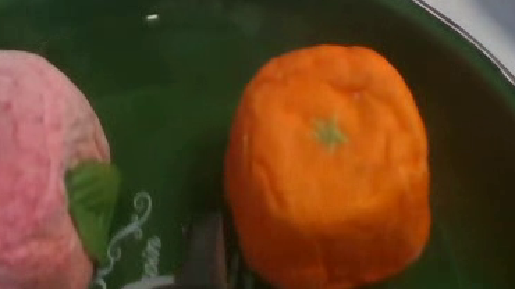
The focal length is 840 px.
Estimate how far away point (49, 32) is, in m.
0.264
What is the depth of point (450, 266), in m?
0.245
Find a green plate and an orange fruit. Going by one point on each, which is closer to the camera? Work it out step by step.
Green plate: pixel (163, 27), depth ≈ 27.4 cm
Orange fruit: pixel (327, 146), depth ≈ 21.4 cm
Depths: 21.4 < 27.4
Answer: orange fruit
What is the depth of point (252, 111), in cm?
22.1
